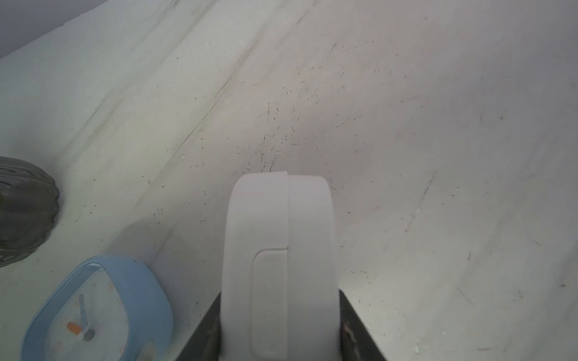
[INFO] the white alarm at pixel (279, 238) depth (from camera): 0.077 m
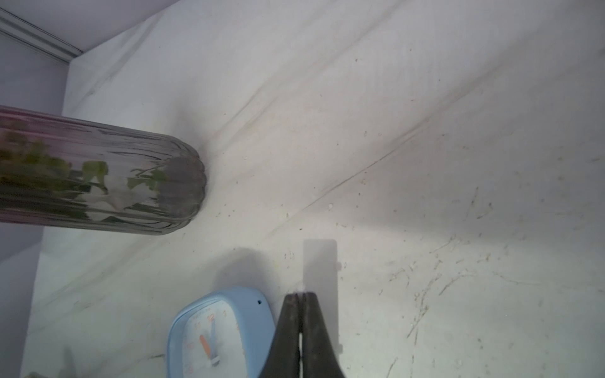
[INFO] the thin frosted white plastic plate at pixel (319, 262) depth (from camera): 0.180 m
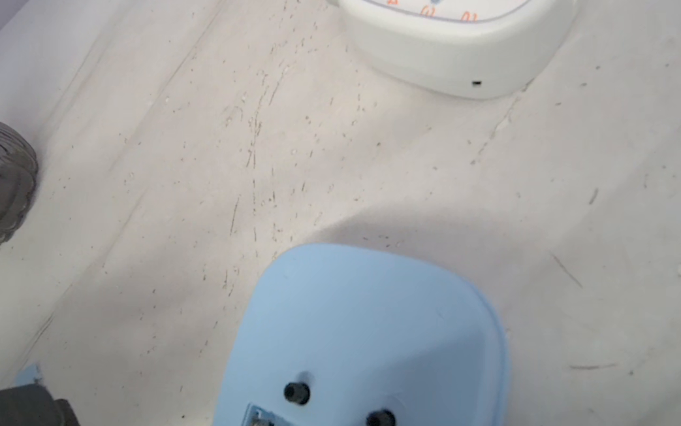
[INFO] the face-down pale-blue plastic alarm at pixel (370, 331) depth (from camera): 0.137 m
